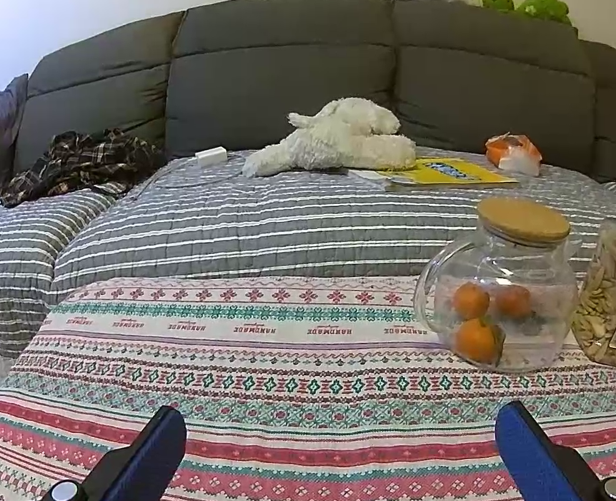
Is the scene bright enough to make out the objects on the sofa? Yes, the scene is lit well enough to see them, though fine details look a little soft.
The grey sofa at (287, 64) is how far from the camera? 858 millimetres.
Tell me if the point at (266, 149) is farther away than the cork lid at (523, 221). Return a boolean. True
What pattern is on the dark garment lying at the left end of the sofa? Plaid
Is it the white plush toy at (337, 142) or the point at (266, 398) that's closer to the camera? The point at (266, 398).
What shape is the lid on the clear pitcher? The lid is a flat, round disc.
